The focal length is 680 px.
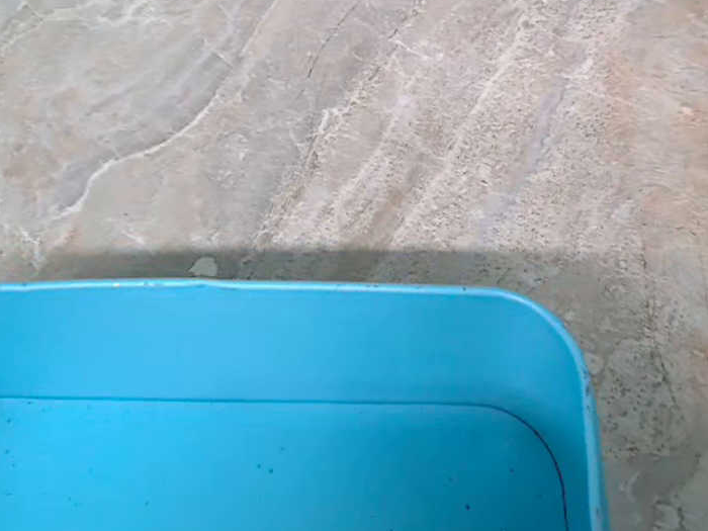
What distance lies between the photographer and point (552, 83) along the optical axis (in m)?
0.256

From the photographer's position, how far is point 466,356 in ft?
0.539

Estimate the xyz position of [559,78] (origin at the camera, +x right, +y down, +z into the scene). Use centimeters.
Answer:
(8.2, -7.0, 25.8)

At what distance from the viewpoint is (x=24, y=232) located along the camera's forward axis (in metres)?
0.244

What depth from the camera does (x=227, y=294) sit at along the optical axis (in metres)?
0.151

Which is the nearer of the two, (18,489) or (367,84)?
(18,489)

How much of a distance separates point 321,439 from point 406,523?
0.099 feet

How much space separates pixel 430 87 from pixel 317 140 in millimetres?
49

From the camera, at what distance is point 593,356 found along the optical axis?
0.641 ft

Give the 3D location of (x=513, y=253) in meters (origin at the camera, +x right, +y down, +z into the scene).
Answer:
(0.053, -0.004, 0.218)

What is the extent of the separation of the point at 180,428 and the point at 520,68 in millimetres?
174

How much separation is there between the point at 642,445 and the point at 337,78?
168 millimetres

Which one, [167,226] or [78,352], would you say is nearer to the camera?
[78,352]

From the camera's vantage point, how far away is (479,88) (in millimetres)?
258

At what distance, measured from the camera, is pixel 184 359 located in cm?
17.8

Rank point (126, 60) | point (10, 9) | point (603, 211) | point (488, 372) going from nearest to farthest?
point (488, 372), point (603, 211), point (126, 60), point (10, 9)

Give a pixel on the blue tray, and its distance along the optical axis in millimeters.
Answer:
(168, 340), 169 millimeters

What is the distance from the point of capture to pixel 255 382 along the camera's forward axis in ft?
0.612
